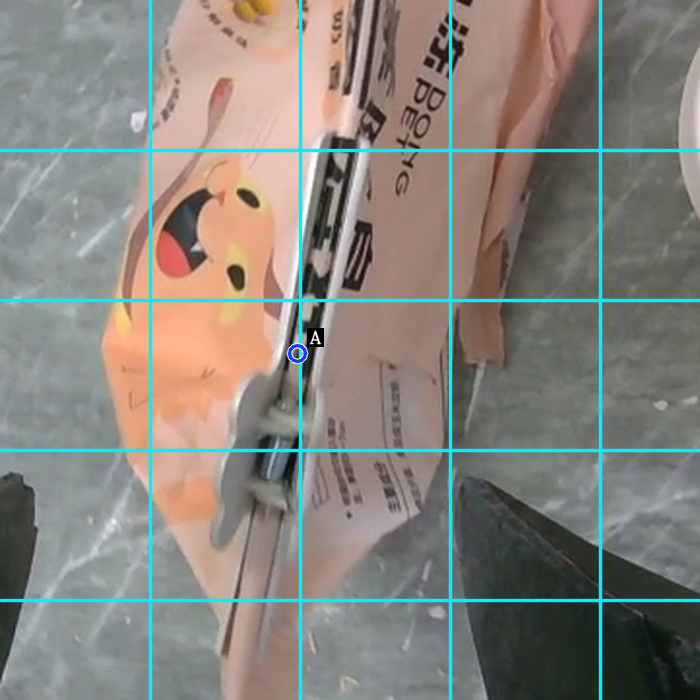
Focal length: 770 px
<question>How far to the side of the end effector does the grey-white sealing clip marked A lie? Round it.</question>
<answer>right: 1 centimetre</answer>
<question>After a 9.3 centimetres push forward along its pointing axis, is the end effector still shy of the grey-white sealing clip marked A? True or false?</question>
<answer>false</answer>
